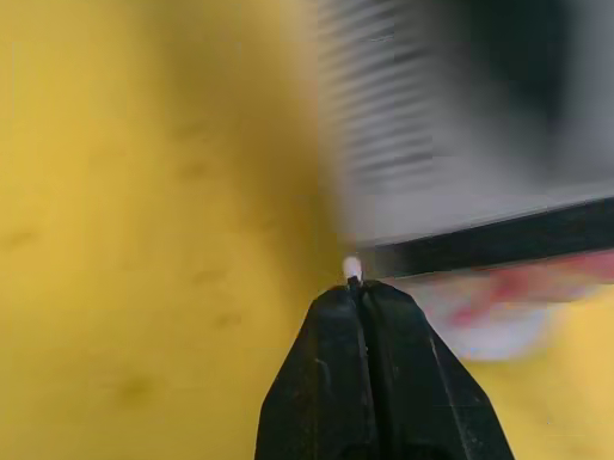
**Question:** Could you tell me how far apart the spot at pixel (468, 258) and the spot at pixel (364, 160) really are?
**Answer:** 3.0 centimeters.

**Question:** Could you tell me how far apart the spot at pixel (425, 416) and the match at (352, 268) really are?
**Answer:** 4.8 centimeters.

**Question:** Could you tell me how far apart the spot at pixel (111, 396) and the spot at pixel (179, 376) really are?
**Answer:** 1.7 centimeters.

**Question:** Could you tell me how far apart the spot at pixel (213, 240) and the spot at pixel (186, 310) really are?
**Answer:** 2.3 centimeters.

